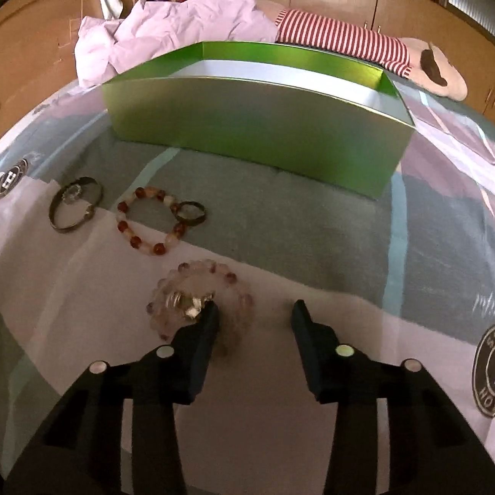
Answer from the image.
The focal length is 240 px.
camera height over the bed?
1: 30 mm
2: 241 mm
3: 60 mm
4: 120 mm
4
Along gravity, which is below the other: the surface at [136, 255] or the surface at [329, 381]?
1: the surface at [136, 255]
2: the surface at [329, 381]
1
